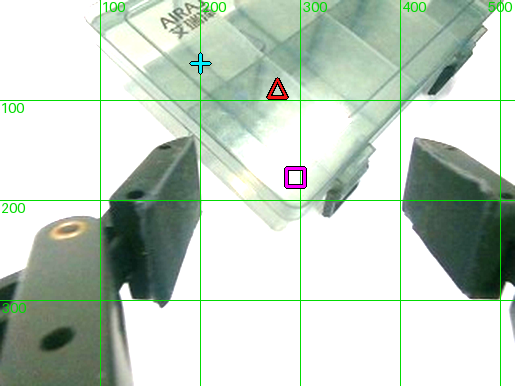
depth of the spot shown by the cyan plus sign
approximately 16.5 cm

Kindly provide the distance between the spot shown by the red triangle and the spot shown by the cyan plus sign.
approximately 3.8 cm

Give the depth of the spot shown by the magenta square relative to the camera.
approximately 14.5 cm

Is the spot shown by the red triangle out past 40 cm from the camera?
no

